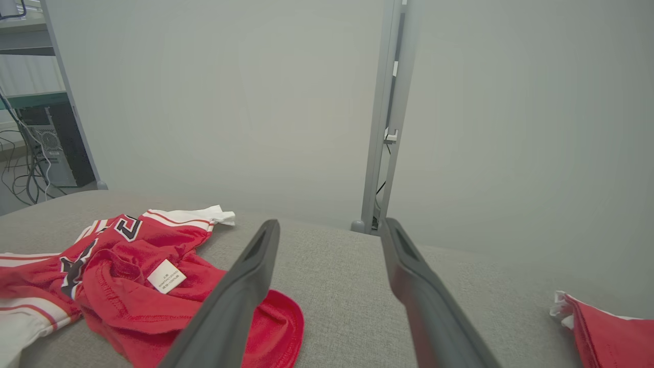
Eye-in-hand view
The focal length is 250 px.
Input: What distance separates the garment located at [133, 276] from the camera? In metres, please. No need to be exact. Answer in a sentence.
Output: The estimated depth of the garment located at [133, 276] from the camera is 0.24m.
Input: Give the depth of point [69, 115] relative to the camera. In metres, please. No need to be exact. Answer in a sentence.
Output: Along the camera's viewing axis, point [69, 115] is 1.11m out.
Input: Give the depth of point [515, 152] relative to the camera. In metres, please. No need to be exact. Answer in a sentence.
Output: Measured from the camera, point [515, 152] is 0.54m away.
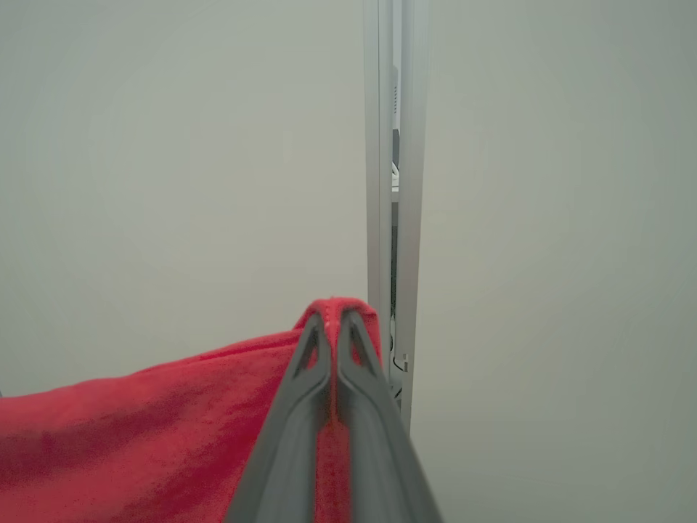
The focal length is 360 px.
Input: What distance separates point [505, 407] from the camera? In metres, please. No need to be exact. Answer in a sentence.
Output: The estimated depth of point [505, 407] from the camera is 0.53m.
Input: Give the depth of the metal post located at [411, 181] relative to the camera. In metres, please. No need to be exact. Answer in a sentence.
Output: Along the camera's viewing axis, the metal post located at [411, 181] is 0.50m out.
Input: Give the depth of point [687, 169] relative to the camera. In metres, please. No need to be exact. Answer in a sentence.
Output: Measured from the camera, point [687, 169] is 0.41m away.
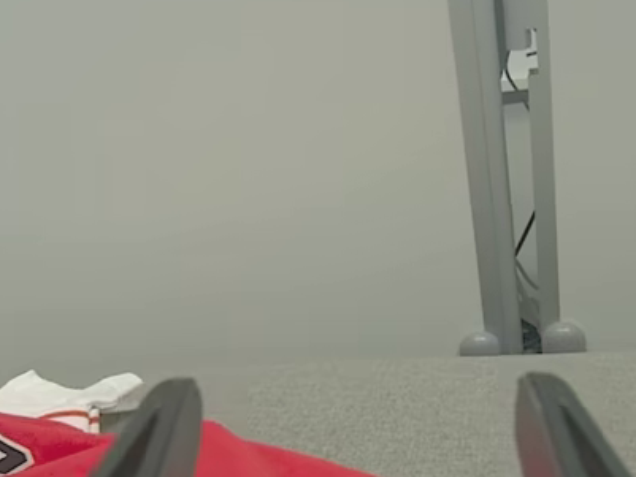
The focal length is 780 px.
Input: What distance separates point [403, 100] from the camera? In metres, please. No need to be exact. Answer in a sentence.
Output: The estimated depth of point [403, 100] from the camera is 0.65m.
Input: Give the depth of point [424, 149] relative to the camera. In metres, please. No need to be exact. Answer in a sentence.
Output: Along the camera's viewing axis, point [424, 149] is 0.66m out.
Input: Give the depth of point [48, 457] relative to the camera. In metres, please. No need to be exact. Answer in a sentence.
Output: Measured from the camera, point [48, 457] is 0.33m away.
